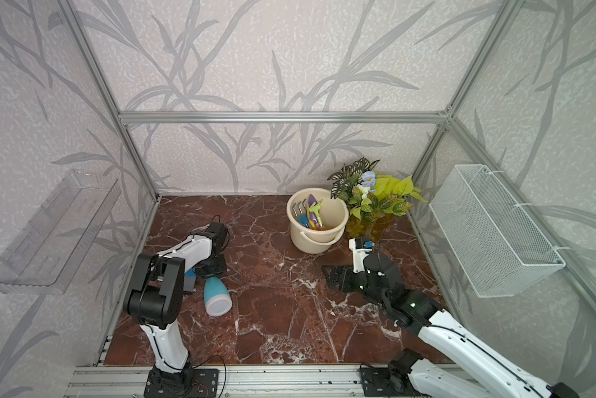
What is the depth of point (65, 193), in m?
0.739
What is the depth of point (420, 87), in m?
0.908
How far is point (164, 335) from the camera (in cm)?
54.1
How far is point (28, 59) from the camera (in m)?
0.632
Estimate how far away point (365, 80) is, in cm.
89.1
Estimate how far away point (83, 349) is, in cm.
82.0
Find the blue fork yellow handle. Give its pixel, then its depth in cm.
(302, 218), 100.7 cm
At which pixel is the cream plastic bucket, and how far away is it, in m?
(318, 217), 1.012 m
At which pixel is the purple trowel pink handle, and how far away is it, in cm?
(312, 200), 101.4 cm
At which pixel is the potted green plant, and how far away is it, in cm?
(370, 197), 91.6 cm
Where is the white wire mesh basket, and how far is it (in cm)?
(502, 254), 62.1 cm
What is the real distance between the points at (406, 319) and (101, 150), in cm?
102.4
